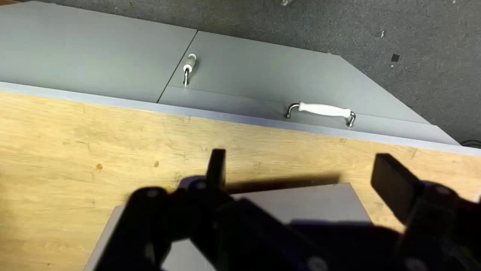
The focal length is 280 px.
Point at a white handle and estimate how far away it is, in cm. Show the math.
Location: (323, 109)
Edges: (298, 106), (350, 113)
Apparent size = √((350 - 298)² + (113 - 106)²) = 52 px
Physical size ≈ 11.0 cm
Distance = focal length × physical size / apparent size = 280 × 11.0 / 52 = 59.2 cm
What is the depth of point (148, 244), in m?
0.083
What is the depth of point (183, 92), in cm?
56.6
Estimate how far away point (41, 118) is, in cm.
43.6
